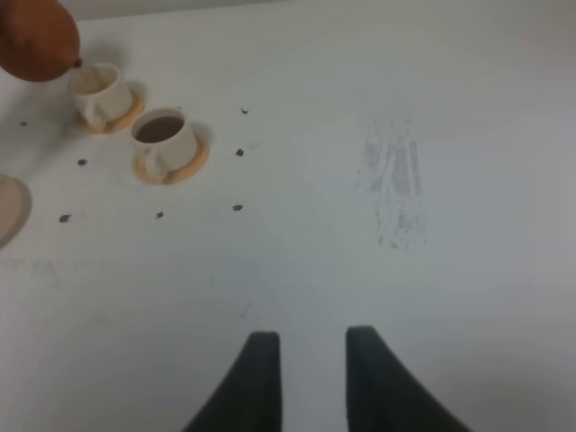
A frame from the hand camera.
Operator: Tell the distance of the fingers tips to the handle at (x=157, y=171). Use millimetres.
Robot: 407
